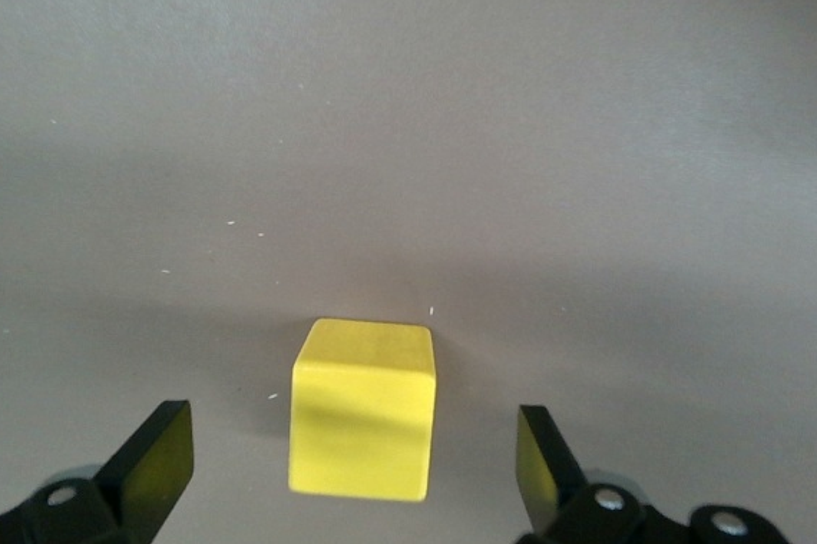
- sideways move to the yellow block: 0.1 centimeters to the right
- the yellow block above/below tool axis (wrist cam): 0.3 centimeters up
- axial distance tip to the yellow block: 2.0 centimeters
